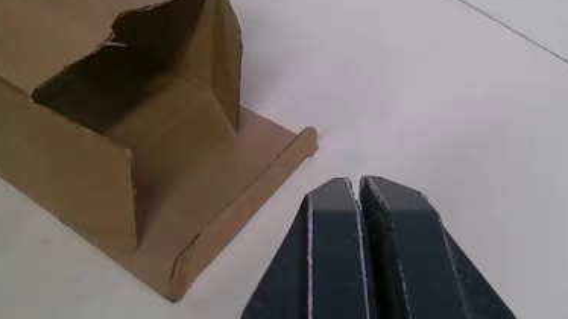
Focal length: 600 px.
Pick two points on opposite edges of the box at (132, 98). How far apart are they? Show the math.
True span ≈ 12.1 cm
Opposite edges: (4, 178), (239, 33)
Span in pixels = sqrt((239 - 4)^2 + (178 - 33)^2) = 276 px
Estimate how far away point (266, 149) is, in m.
0.281
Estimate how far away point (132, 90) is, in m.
0.302
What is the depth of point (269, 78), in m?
0.318
